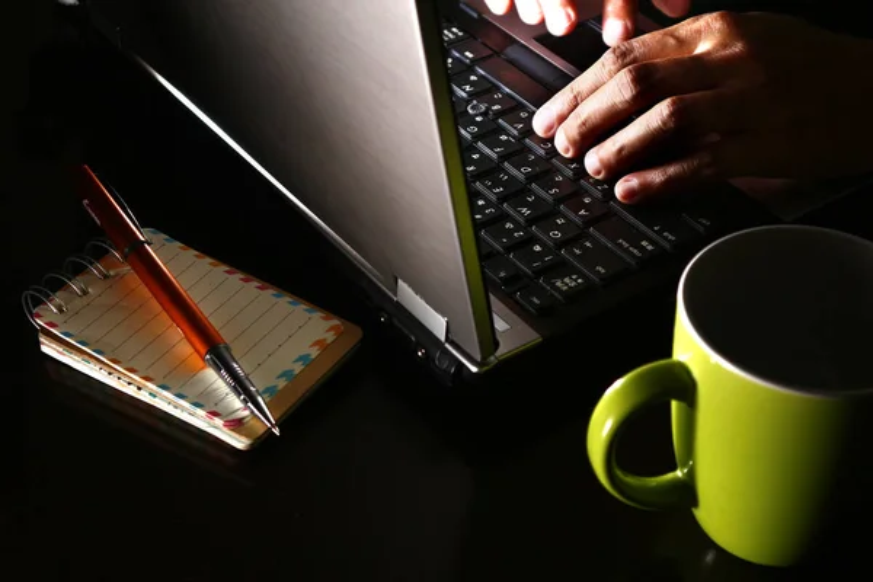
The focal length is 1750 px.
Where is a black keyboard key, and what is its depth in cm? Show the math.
Position in the image: (661, 223)
Opposite edges: (613, 202), (696, 239)
Size in pixels = √((696 - 613)² + (239 - 202)²) = 91 px
Actual size ≈ 4.0 cm
Distance from the camera = focal length × actual size / size in pixels = 1750 × 4.0 / 91 = 76.9 cm
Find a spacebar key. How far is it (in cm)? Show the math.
Position in the image: (514, 82)
Opposite edges: (479, 61), (546, 101)
Size in pixels = √((546 - 479)² + (101 - 61)²) = 78 px
Actual size ≈ 3.8 cm
Distance from the camera = focal length × actual size / size in pixels = 1750 × 3.8 / 78 = 85.3 cm
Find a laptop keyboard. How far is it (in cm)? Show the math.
Position in the image: (547, 194)
Opposite edges: (443, 28), (620, 275)
Size in pixels = √((620 - 443)² + (275 - 28)²) = 304 px
Actual size ≈ 13.5 cm
Distance from the camera = focal length × actual size / size in pixels = 1750 × 13.5 / 304 = 77.7 cm
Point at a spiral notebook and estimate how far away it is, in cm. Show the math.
Position in the image: (160, 351)
Opposite edges: (24, 301), (335, 368)
Size in pixels = √((335 - 24)² + (368 - 301)²) = 318 px
Actual size ≈ 13.8 cm
Distance from the camera = focal length × actual size / size in pixels = 1750 × 13.8 / 318 = 75.9 cm
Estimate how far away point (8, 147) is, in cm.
91.6
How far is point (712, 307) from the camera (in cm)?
66.9
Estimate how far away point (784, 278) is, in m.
0.675
